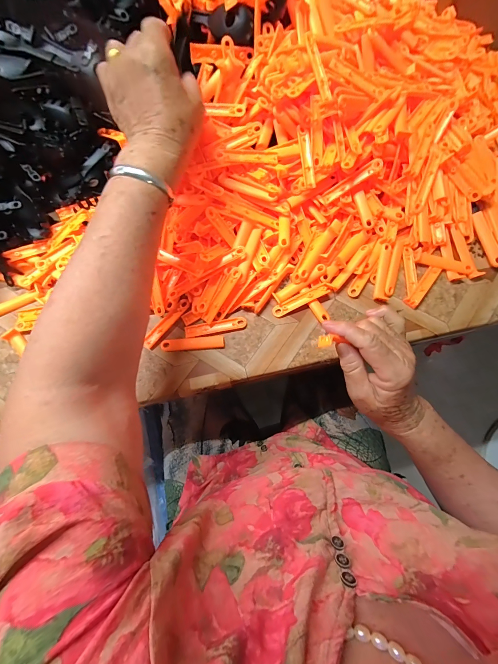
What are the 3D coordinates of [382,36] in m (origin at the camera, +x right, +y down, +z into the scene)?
(0.175, -0.385, 0.355)

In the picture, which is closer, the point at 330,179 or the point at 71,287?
the point at 71,287

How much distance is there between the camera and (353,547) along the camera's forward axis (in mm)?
232

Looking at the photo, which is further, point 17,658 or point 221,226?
point 221,226

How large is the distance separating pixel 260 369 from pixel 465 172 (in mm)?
380

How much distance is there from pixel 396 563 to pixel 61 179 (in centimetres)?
54.5

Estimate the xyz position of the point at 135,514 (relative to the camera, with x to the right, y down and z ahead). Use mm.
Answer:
(-69, 112, 167)

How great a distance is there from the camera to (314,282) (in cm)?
35.6

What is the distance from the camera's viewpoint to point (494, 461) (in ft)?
3.501

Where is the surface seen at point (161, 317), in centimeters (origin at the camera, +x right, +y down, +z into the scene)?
(-11.1, -1.8, 34.7)

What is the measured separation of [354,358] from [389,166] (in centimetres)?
27.2

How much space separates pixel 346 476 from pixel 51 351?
283 mm

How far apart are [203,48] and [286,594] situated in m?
0.529

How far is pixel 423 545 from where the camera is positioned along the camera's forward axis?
21.8 cm

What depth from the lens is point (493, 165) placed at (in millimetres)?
387

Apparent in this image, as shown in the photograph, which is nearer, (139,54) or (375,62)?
(139,54)

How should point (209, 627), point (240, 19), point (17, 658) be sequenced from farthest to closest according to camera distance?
point (240, 19)
point (209, 627)
point (17, 658)

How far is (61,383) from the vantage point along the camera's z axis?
181 millimetres

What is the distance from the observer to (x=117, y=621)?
0.410ft

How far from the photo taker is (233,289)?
1.096 ft

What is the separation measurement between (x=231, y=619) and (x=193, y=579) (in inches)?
1.31

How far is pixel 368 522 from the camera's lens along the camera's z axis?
25.0 cm

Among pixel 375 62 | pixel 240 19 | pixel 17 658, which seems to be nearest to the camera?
pixel 17 658
